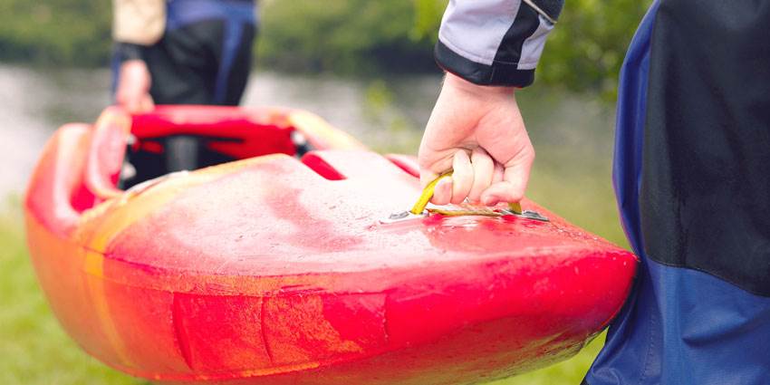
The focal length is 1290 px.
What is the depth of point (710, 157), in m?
1.05
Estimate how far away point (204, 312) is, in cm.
133.2
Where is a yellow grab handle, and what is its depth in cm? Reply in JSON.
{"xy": [431, 189], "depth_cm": 121.9}
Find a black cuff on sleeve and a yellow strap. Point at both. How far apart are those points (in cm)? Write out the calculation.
Black cuff on sleeve: pixel (482, 70), depth: about 113.1 cm
Yellow strap: pixel (446, 212), depth: about 122.3 cm
Difference in the image plane: about 12.9 cm
Depth difference = 122.3 - 113.1 = 9.2 cm
Distance = sqrt(difference in the image plane^2 + depth difference^2) = sqrt(12.9^2 + 9.2^2) = 15.8 cm
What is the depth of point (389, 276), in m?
1.14
